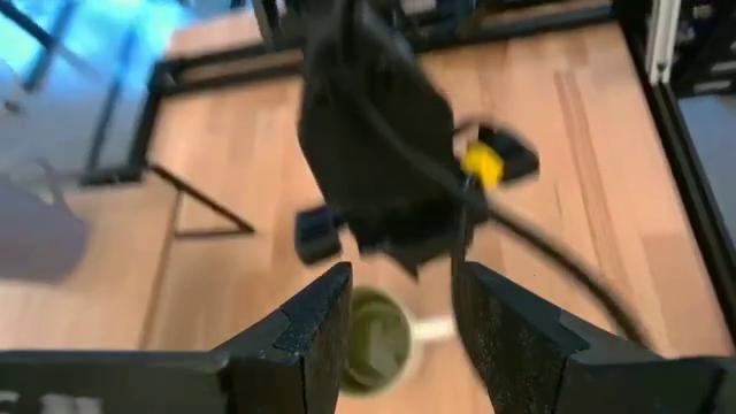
What is the current distance between the fingertips and the mug at (374, 338)?
About 11.7 inches.
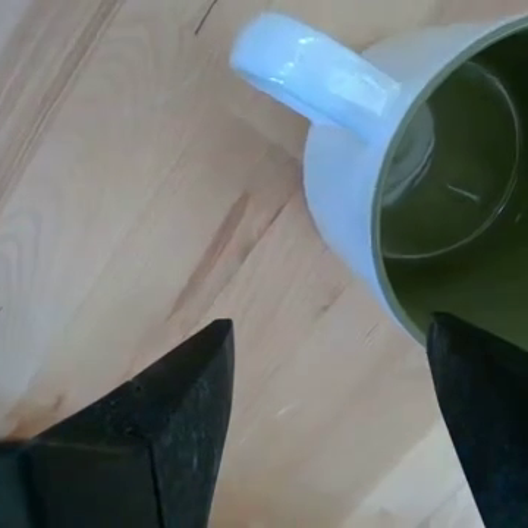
What is the current distance between the fingertips and the olive-green mug at (519, 175)?
About 5.5 inches.
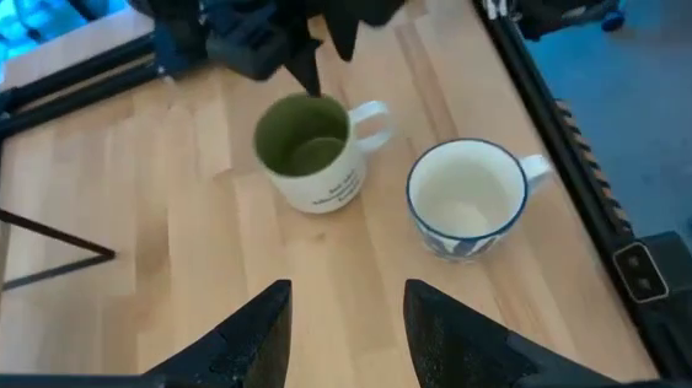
What is the current distance between the fingertips and the olive-green mug at (309, 152)?
About 14.2 inches.
